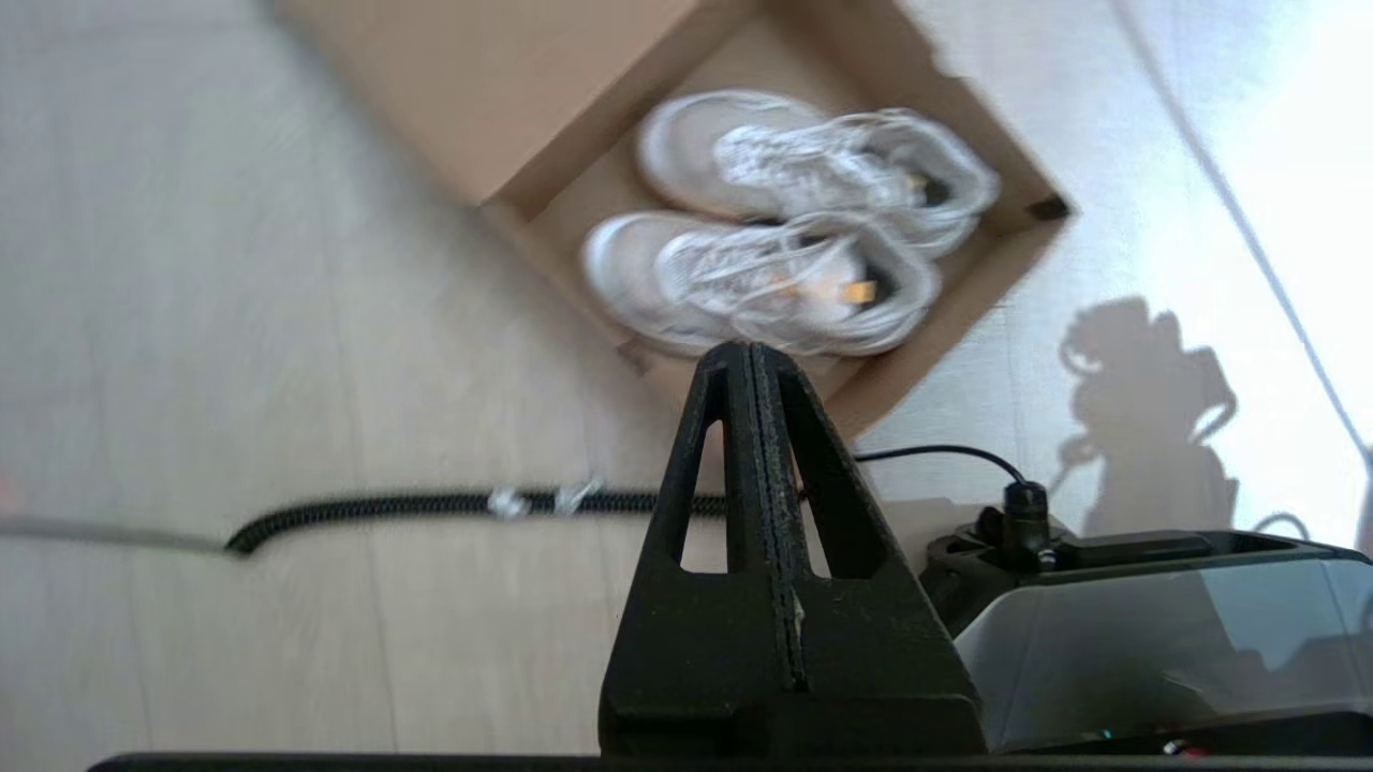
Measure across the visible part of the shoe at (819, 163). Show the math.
Physical size ≈ 30.0 cm
Opposite edges: (641, 129), (995, 198)
Size in pixels = √((995 - 641)² + (198 - 129)²) = 361 px
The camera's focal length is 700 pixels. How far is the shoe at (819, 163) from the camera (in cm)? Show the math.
Depth = focal length · physical size / size in pixels = 700 · 30.0 / 361 = 58.2 cm
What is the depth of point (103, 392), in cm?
59.3
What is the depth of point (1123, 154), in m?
0.670
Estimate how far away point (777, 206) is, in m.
0.593
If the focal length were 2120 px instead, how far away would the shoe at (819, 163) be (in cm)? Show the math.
Depth = focal length · physical size / size in pixels = 2120 · 30.0 / 361 = 176.2 cm
